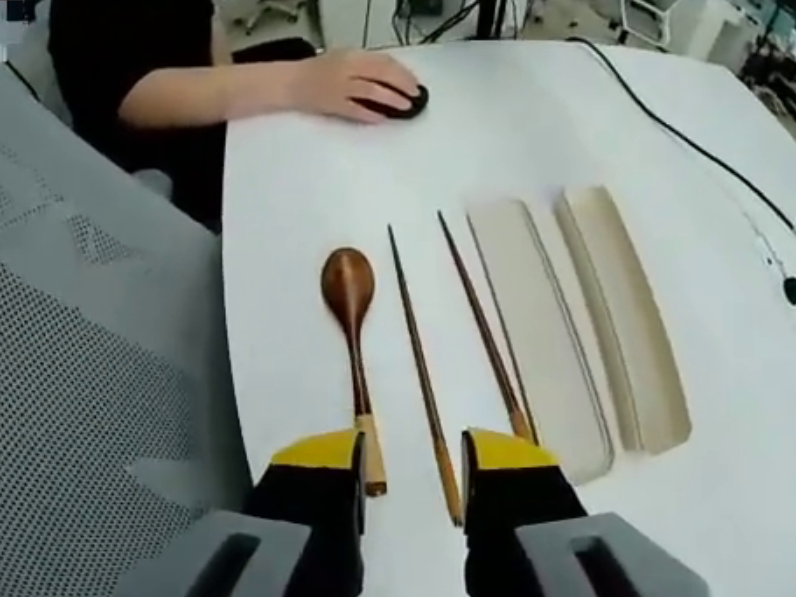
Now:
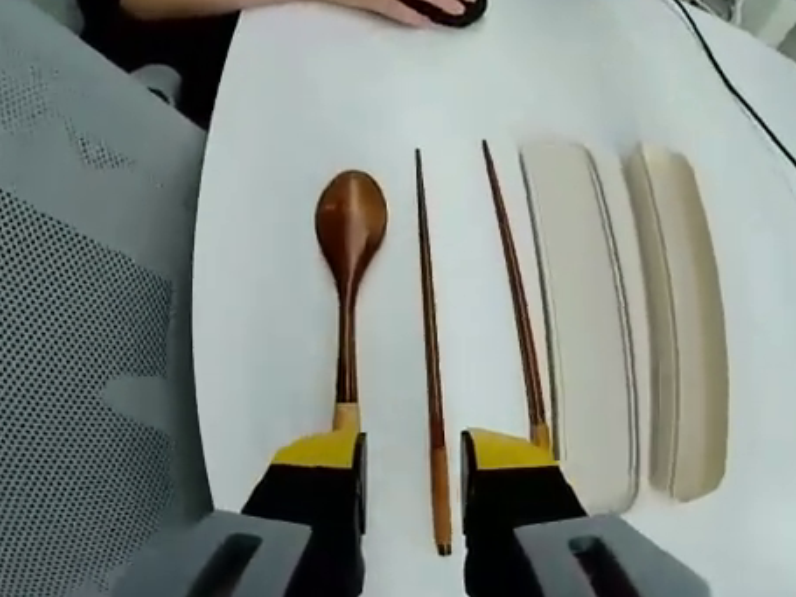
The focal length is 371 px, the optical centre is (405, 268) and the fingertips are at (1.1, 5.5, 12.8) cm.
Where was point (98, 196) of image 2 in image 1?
[125, 297]
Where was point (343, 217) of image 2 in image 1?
[342, 283]
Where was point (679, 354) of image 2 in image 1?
[622, 349]
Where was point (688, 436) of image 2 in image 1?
[645, 402]
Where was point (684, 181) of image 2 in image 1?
[607, 210]
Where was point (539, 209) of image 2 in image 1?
[488, 254]
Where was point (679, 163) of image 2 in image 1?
[601, 196]
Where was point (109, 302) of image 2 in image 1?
[133, 390]
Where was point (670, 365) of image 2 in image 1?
[617, 357]
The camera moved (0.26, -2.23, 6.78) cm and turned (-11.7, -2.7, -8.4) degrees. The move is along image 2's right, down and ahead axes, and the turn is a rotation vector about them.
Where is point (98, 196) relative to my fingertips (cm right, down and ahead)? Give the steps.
Same point in image 1: (125, 297)
Lens distortion: too large to triangulate
Estimated depth ≈ 16.7 cm
Right of the camera ≈ -18.9 cm
Down from the camera ≈ -4.4 cm
Offset = (right, down, depth) - fingertips = (-18.9, -4.4, 16.7) - (1.1, 5.5, 12.8) = (-20.0, -9.9, 3.9) cm
Between the fingers? no
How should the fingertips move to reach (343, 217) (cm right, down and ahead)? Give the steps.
Same point in image 1: (342, 283)
Lens distortion: small
With the camera's turn undone = (342, 283) rotated by (11.7, 2.7, 8.4) degrees = (363, 199)
Shift in x = 363 - 343 = 20 px
Pixels from centre = 363 - 405 = -42 px
Depth = (focal length × move right - pixels from centre × move ahead) / shift = (371 × 0.26 - (-42) × 6.78) / 20 = (96.46 - (-284.76)) / 20 = 381.22 / 20 = 19.1 cm
Right of the camera = (x - centre x) × depth / focal length = (343 - 405) × 19.1 / 371 = -3.2 cm
Down from the camera = (y - centre y) × depth / focal length = (217 - 268) × 19.1 / 371 = -2.6 cm
Offset = (right, down, depth) - fingertips = (-3.2, -2.6, 19.1) - (1.1, 5.5, 12.8) = (-4.3, -8.1, 6.3) cm
Between the fingers? no
